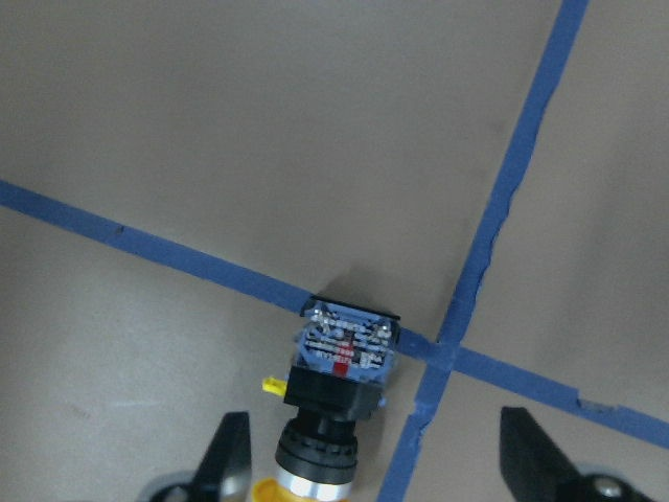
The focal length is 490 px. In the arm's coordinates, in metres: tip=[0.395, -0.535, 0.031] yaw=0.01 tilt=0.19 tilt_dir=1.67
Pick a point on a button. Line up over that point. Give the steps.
Button: pixel (343, 356)
Where the gripper would land: (372, 422)
Gap right in the picture ≈ -0.010 m
Gap up in the picture ≈ 0.023 m
Picture right, in the arm's axes = (cos(yaw), sin(yaw)) = (cos(0.01), sin(0.01)) = (1.000, 0.010)
Picture up, in the arm's axes = (-sin(yaw), cos(yaw)) = (-0.010, 1.000)
Move = gap right * picture right + gap up * picture up = -0.010 * (1.000, 0.010) + 0.023 * (-0.010, 1.000) = (-0.010, 0.023) m
Target = tip + move = (0.395, -0.535) + (-0.010, 0.023) = (0.385, -0.512) m
Length of the move = sqrt((-0.010)^2 + 0.023^2) = 0.025 m
Lined up before the move (within 0.02 m)? 0.025 >= 0.02, so no
